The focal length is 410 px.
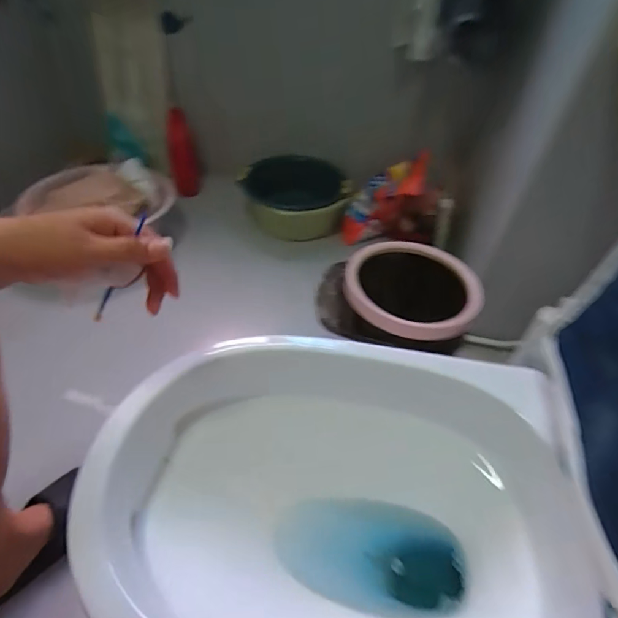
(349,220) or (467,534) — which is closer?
(467,534)

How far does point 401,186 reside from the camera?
47.86 inches

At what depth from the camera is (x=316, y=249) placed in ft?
4.703

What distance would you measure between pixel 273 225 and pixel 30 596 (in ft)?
3.586

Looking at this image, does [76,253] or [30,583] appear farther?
[30,583]

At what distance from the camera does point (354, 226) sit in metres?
1.376

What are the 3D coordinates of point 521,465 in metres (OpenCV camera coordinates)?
(0.236, 0.174, 0.458)

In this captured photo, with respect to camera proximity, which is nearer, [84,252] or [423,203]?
[84,252]

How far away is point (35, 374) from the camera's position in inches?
56.25

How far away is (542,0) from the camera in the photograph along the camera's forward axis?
1020 millimetres

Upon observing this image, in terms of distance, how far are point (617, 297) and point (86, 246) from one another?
439 mm

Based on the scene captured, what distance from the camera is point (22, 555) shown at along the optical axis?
1.957 feet

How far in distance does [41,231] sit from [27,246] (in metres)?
0.020

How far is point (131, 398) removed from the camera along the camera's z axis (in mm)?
441

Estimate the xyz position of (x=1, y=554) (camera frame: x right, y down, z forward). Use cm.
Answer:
(-43.3, 34.6, 58.1)

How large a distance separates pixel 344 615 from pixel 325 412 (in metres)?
0.216

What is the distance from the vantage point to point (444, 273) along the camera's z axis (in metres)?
0.887

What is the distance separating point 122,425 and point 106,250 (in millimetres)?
210

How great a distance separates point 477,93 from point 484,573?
4.145 feet

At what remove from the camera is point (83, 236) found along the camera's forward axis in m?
0.314

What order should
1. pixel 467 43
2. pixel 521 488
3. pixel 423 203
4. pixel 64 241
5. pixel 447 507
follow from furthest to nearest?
pixel 423 203, pixel 467 43, pixel 447 507, pixel 521 488, pixel 64 241

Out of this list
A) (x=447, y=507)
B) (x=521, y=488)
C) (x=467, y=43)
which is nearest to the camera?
(x=521, y=488)

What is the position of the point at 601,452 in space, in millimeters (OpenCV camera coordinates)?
(214, 105, 302)
